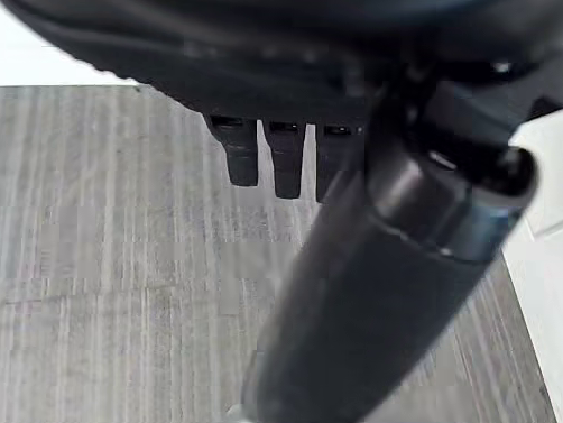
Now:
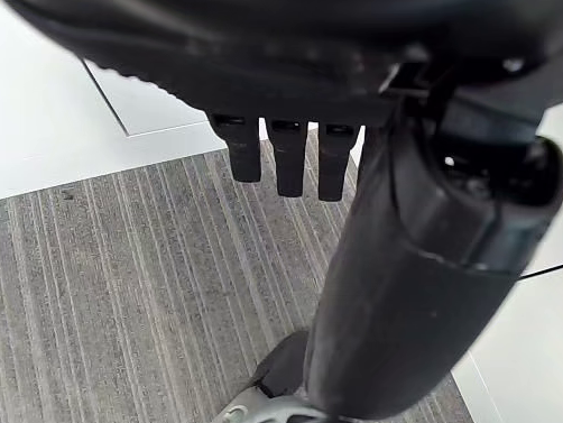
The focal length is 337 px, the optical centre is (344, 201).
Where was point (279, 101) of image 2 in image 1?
on the gripper
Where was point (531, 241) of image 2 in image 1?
on the gripper
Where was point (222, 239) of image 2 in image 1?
hidden
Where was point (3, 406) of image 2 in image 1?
[179, 228]
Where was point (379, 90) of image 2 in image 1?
on the gripper
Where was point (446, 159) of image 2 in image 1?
on the gripper
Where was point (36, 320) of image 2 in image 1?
[208, 174]
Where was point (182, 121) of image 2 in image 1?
hidden
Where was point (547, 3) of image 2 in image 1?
on the gripper
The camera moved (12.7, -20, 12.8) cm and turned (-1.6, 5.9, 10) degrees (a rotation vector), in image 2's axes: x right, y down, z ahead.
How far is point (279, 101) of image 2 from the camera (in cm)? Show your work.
In image 1: it moves with the camera, so can't triangulate
Depth by eye ~ 6.8 cm
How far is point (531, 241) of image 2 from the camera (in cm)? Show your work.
In image 1: it moves with the camera, so can't triangulate
Depth by eye ~ 6.0 cm
